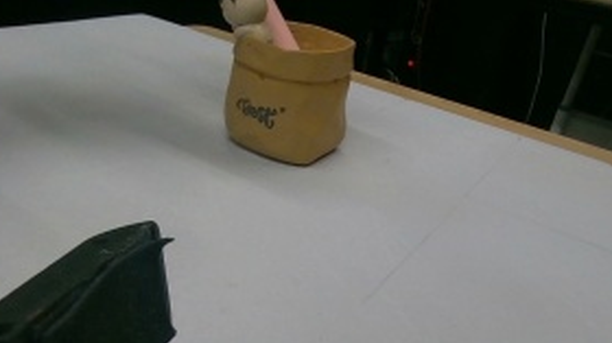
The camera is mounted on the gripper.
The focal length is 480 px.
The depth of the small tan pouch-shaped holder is 288 millimetres.
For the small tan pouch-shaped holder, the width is 78 millimetres.
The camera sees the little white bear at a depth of 280 millimetres.
